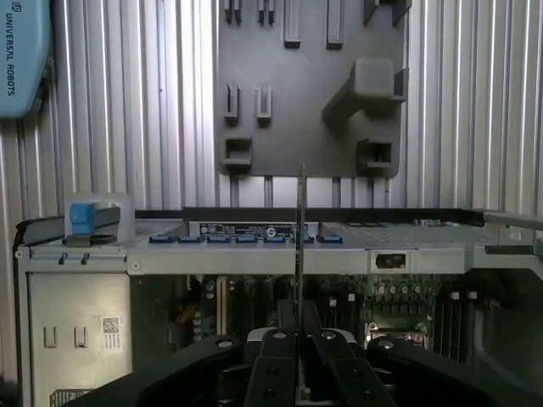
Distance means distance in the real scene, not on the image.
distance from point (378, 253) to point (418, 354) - 12.8 cm
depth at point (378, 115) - 37.6 cm
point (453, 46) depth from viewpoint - 38.3 cm
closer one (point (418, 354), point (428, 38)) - point (418, 354)
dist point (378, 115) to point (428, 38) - 11.0 cm
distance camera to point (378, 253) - 22.0 cm
